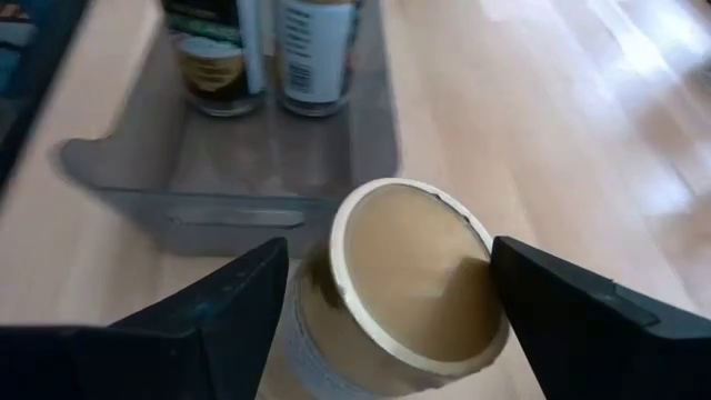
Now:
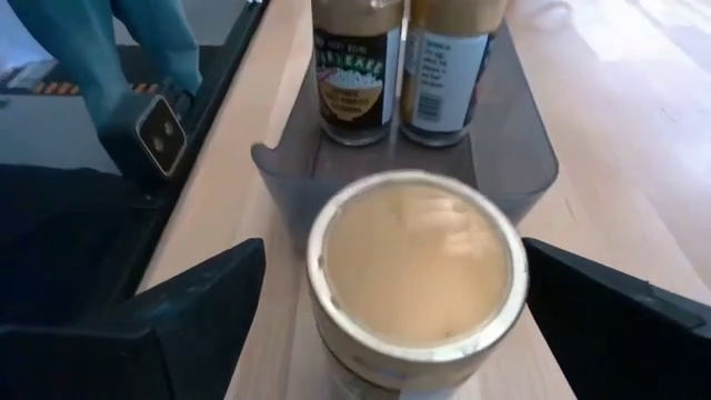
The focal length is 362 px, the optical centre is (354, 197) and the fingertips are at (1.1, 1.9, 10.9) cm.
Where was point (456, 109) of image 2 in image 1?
[327, 80]
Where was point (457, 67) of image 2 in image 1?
[322, 36]
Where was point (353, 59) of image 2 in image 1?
[203, 24]
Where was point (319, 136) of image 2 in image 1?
[184, 105]
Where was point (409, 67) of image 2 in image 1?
[273, 31]
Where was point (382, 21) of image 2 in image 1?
out of view
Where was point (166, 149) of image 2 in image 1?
out of view
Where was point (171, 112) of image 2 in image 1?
out of view
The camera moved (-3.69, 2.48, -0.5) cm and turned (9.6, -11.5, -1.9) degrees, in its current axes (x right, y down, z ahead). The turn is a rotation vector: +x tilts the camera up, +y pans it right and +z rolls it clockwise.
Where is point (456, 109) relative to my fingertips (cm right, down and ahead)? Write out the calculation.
In image 1: (327, 80)
Lens distortion: small
With the camera's turn undone = (327, 80) rotated by (-9.6, 11.5, 1.9) degrees = (403, 144)
Disparity in x = 403 - 456 = -53 px
Pixels from centre = 403 - 354 = 49 px
Depth = (focal length * move right - pixels from centre * move ahead) / disparity = (362 * (-3.69) - 49 * (-0.5)) / (-53) = (-1335.78 - (-24.5)) / (-53) = -1311.28 / (-53) = 24.7 cm
Right of the camera = (x - centre x) * depth / focal length = (456 - 354) * 24.7 / 362 = 7.0 cm
Down from the camera = (y - centre y) * depth / focal length = (109 - 197) * 24.7 / 362 = -6.0 cm
From the fingertips = (right, down, depth) - fingertips = (7.0, -6.0, 24.7) - (1.1, 1.9, 10.9) = (5.9, -7.9, 13.8) cm
Between the fingers? no
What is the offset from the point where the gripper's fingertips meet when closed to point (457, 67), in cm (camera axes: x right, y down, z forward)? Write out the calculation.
In image 1: (322, 36)
Lens distortion: small
With the camera's turn undone = (322, 36) rotated by (-9.6, 11.5, 1.9) degrees = (399, 104)
Disparity in x = 399 - 457 = -58 px
Pixels from centre = 399 - 354 = 45 px
Depth = (focal length * move right - pixels from centre * move ahead) / disparity = (362 * (-3.69) - 45 * (-0.5)) / (-58) = (-1335.78 - (-22.5)) / (-58) = -1313.28 / (-58) = 22.6 cm
Right of the camera = (x - centre x) * depth / focal length = (457 - 354) * 22.6 / 362 = 6.4 cm
Down from the camera = (y - centre y) * depth / focal length = (67 - 197) * 22.6 / 362 = -8.1 cm
From the fingertips = (right, down, depth) - fingertips = (6.4, -8.1, 22.6) - (1.1, 1.9, 10.9) = (5.3, -10.0, 11.7) cm
Between the fingers? no
